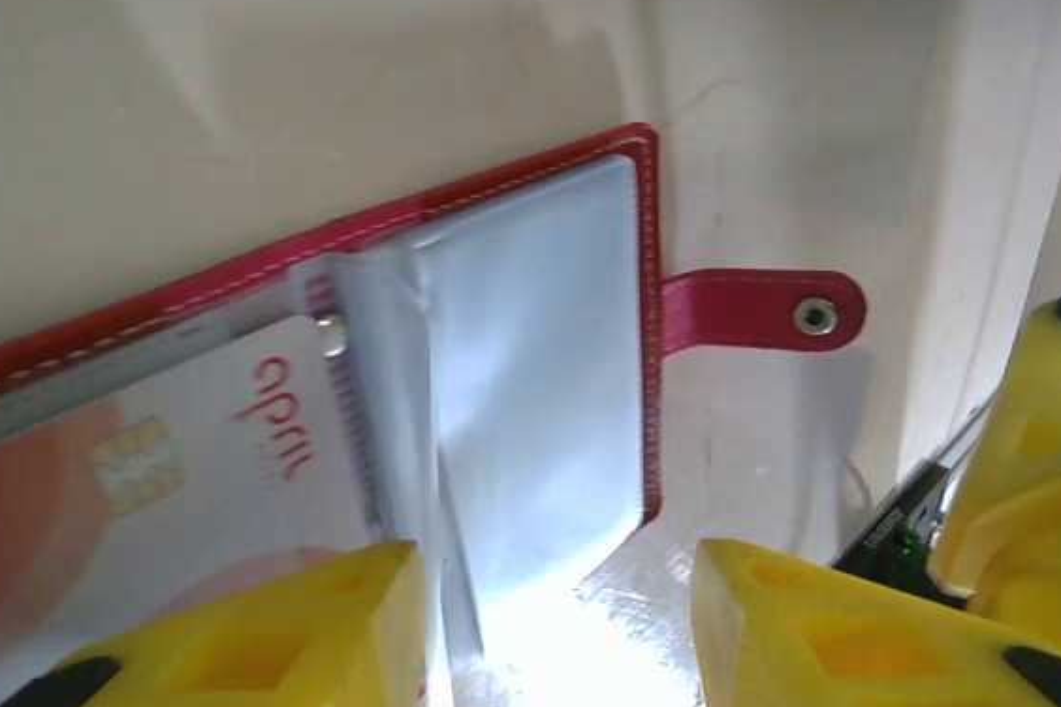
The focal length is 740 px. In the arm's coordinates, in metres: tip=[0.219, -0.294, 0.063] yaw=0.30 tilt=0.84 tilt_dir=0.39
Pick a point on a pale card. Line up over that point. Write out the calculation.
Pale card: at (170, 454)
Spot straight below the gripper: (380, 463)
Gap right in the image ≈ -0.029 m
Gap up in the image ≈ 0.016 m
Image right, in the arm's axes = (cos(yaw), sin(yaw)) = (cos(0.30), sin(0.30)) = (0.955, 0.296)
Image up, in the arm's axes = (-sin(yaw), cos(yaw)) = (-0.296, 0.955)
Move = gap right × image right + gap up × image up = -0.029 × (0.955, 0.296) + 0.016 × (-0.296, 0.955) = (-0.032, 0.007) m
New position = tip + move = (0.219, -0.294) + (-0.032, 0.007) = (0.187, -0.287) m
Distance to move = √((-0.032)² + 0.007²) = 0.033 m
Already lined up (within 0.02 m)? 0.033 ≥ 0.02, so no
